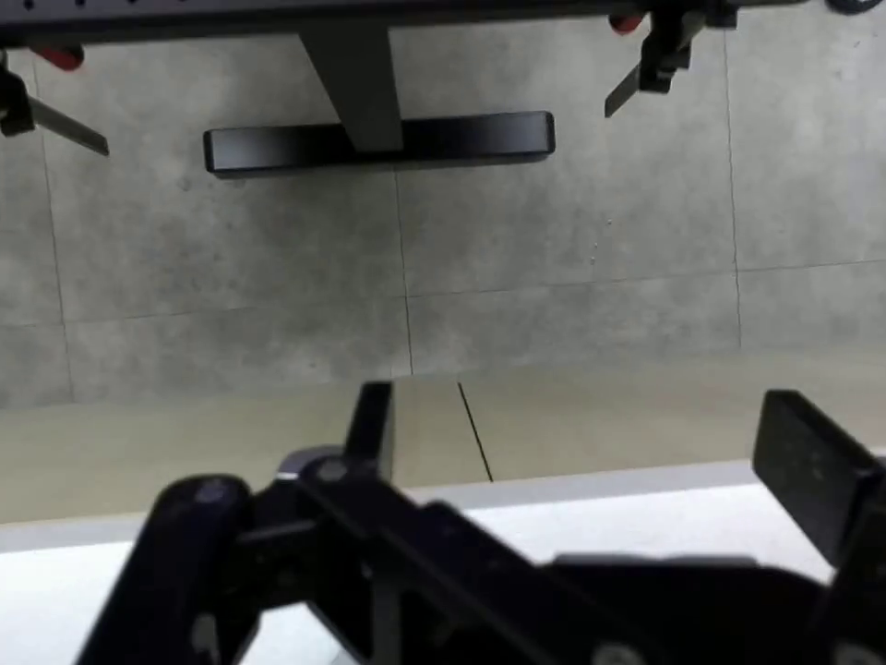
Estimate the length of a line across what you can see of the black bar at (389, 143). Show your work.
Real size ≈ 60.2 cm
Edges: (205, 154), (553, 135)
Size in the image = sqrt((553 - 205)^2 + (154 - 135)^2) = 349 px
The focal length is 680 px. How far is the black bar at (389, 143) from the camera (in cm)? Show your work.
Distance = focal length * real size / size in the image = 680 * 60.2 / 349 = 117.3 cm
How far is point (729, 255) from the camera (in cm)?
124.4
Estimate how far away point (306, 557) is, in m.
0.11
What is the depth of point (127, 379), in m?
1.22
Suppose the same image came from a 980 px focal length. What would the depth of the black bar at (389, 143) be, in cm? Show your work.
Distance = focal length * real size / size in the image = 980 * 60.2 / 349 = 169.0 cm
